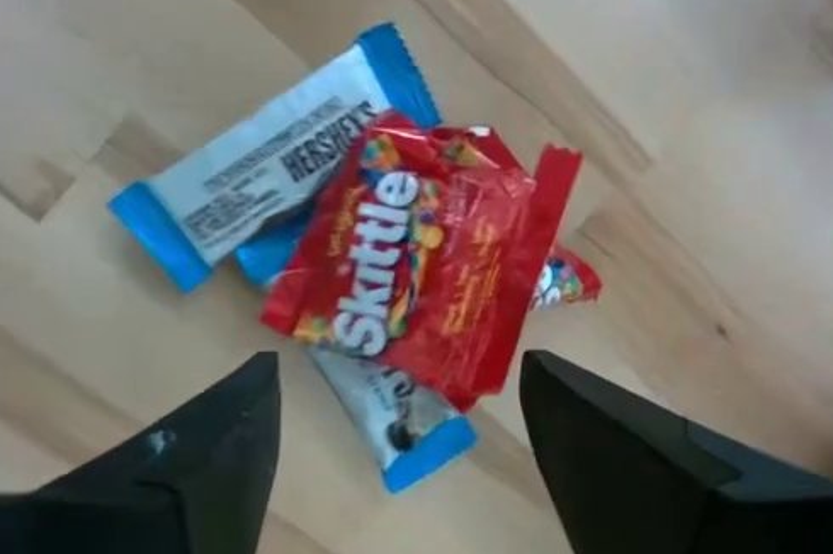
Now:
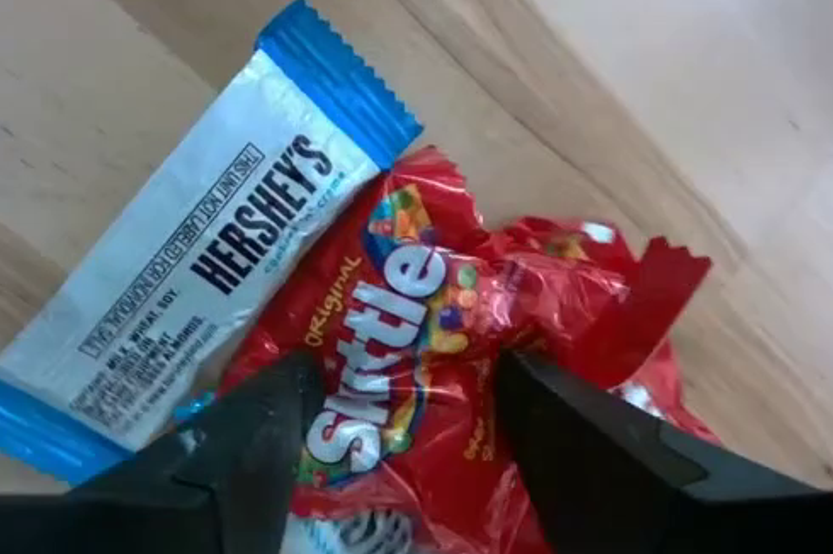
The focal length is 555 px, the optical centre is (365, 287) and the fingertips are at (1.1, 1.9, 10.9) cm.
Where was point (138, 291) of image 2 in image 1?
[246, 162]
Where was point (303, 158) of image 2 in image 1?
[363, 115]
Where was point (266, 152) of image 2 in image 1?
[344, 104]
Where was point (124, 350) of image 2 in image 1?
[226, 195]
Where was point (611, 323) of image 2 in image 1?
[529, 208]
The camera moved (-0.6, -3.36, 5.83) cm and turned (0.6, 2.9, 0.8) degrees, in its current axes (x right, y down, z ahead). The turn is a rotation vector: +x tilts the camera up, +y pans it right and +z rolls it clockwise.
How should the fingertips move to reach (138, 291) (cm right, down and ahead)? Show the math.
In image 1: (246, 162)
Lens distortion: small
With the camera's turn undone = (246, 162) rotated by (-0.6, -2.9, -0.8) degrees = (215, 168)
Parallax in y = 168 - 291 = -123 px
Pixels from centre = 168 - 287 = -119 px
Depth = (focal length · move down - pixels from centre · move ahead) / parallax = (555 · (-3.36) - (-119) · 5.83) / (-123) = (-1864.8 - (-693.77)) / (-123) = -1171.03 / (-123) = 9.5 cm
Right of the camera = (x - centre x) · depth / focal length = (138 - 365) · 9.5 / 555 = -3.9 cm
Down from the camera = (y - centre y) · depth / focal length = (291 - 287) · 9.5 / 555 = 0.1 cm
From the fingertips = (right, down, depth) - fingertips = (-3.9, 0.1, 9.5) - (1.1, 1.9, 10.9) = (-5.0, -1.8, -1.4) cm
Between the fingers? no
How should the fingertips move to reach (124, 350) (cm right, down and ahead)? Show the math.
In image 1: (226, 195)
Lens distortion: small
With the camera's turn undone = (226, 195) rotated by (-0.6, -2.9, -0.8) degrees = (195, 202)
Parallax in y = 202 - 350 = -148 px
Pixels from centre = 202 - 287 = -85 px
Depth = (focal length · move down - pixels from centre · move ahead) / parallax = (555 · (-3.36) - (-85) · 5.83) / (-148) = (-1864.8 - (-495.55)) / (-148) = -1369.25 / (-148) = 9.3 cm
Right of the camera = (x - centre x) · depth / focal length = (124 - 365) · 9.3 / 555 = -4.0 cm
Down from the camera = (y - centre y) · depth / focal length = (350 - 287) · 9.3 / 555 = 1.1 cm
From the fingertips = (right, down, depth) - fingertips = (-4.0, 1.1, 9.3) - (1.1, 1.9, 10.9) = (-5.1, -0.8, -1.6) cm
Between the fingers? no
